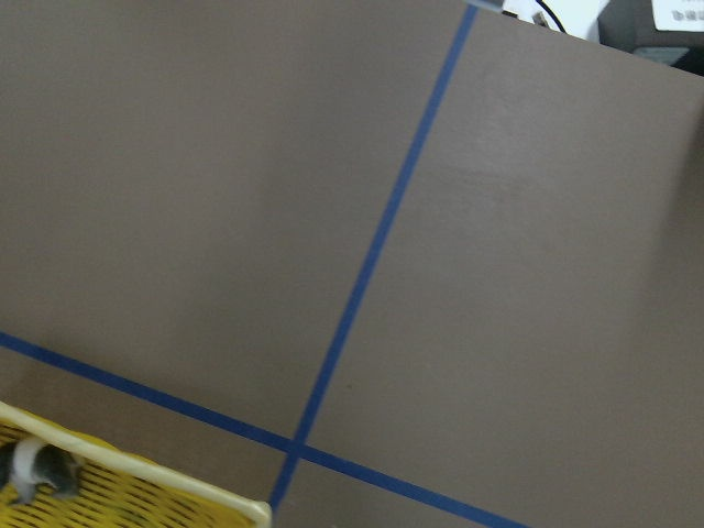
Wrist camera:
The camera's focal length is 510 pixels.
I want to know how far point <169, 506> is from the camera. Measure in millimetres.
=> 362
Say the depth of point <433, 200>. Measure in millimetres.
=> 415
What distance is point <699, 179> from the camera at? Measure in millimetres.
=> 418
